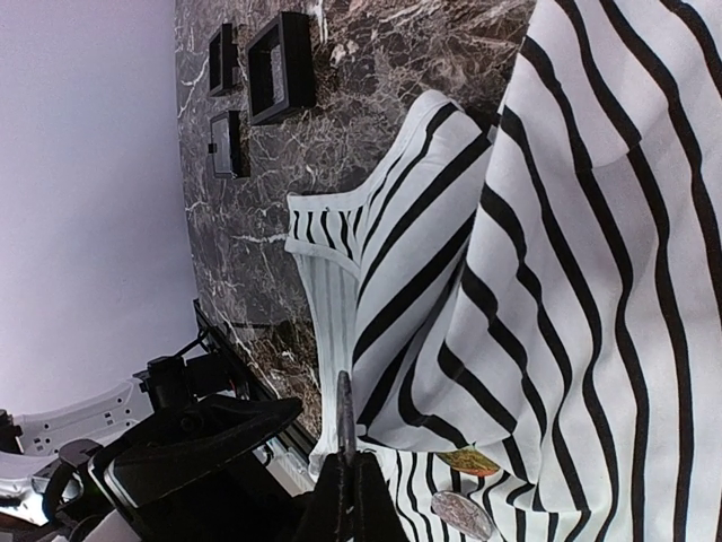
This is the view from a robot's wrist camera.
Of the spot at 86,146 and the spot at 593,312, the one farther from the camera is the spot at 86,146.
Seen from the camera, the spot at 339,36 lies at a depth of 20.1 cm.
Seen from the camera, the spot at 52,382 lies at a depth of 55.9 cm.
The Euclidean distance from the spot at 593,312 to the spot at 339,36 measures 19.8 cm.
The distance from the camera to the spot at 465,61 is 14.0 cm.
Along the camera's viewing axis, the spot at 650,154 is 8.9 cm out.
